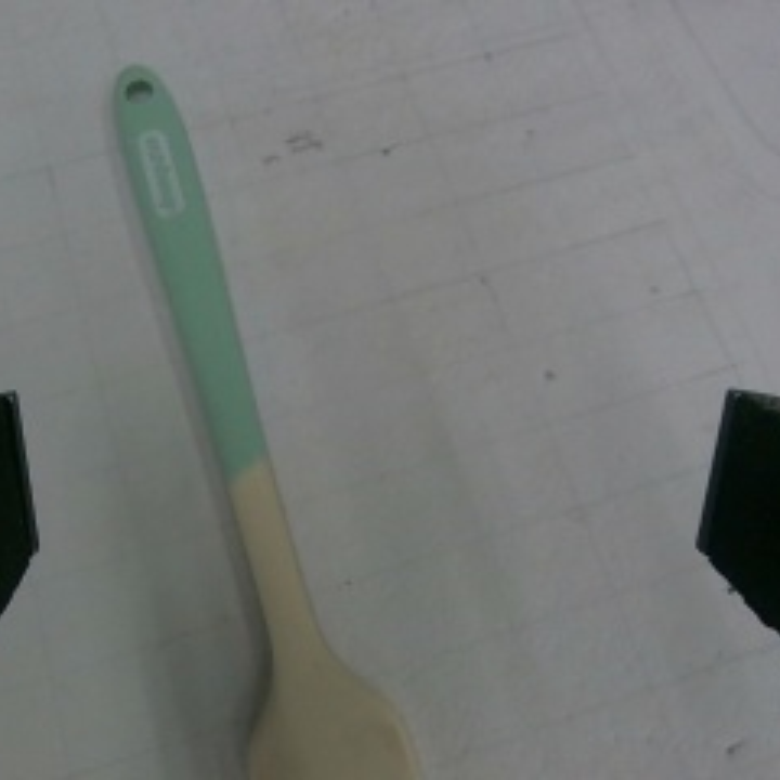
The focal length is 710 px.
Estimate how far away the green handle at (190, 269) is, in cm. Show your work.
True size ≈ 1.4 cm
Endpoints: (162, 278), (218, 262)
Size in the image = √((218 − 162)² + (278 − 262)²) = 58 px
Distance = focal length × true size / size in the image = 710 × 1.4 / 58 = 17.1 cm
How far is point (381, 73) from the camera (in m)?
0.185
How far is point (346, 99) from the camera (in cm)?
18.3
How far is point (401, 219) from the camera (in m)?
0.174
